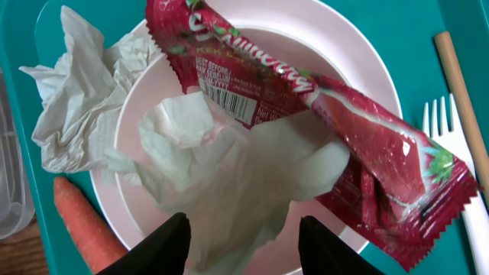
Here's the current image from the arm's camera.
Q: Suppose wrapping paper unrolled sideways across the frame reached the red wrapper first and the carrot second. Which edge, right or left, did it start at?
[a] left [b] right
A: b
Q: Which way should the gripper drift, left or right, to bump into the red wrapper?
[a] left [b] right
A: b
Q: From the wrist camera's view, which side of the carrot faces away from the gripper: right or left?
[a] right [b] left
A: b
